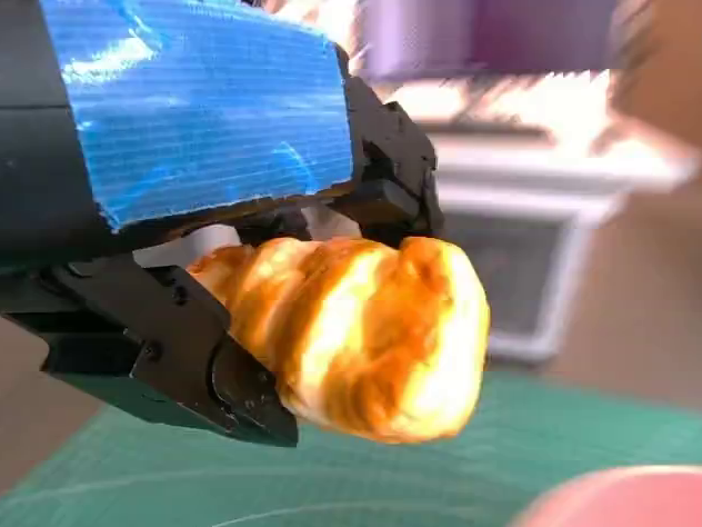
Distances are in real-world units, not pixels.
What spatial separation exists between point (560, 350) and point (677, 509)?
149.2cm

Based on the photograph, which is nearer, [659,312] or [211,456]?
[211,456]

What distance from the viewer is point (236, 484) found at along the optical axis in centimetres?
26.1

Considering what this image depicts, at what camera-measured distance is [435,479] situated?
0.268 metres

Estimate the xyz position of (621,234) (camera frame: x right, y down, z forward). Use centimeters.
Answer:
(150.7, -16.4, 241.8)

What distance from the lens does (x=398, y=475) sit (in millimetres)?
270

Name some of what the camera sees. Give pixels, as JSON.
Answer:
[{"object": "bread", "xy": [361, 332]}]

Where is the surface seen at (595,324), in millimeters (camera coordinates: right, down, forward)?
(935, 231, 1654)

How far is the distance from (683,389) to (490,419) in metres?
1.400

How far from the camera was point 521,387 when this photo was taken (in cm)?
34.7

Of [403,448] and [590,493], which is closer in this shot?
[590,493]

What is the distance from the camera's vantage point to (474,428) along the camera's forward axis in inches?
12.09

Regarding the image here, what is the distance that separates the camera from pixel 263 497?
25.3 cm

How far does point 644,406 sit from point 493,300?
107.0 cm

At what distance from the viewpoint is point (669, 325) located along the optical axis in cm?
165.9

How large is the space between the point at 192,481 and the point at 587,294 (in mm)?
1943

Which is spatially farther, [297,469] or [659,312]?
[659,312]

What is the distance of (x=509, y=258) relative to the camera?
50.72 inches
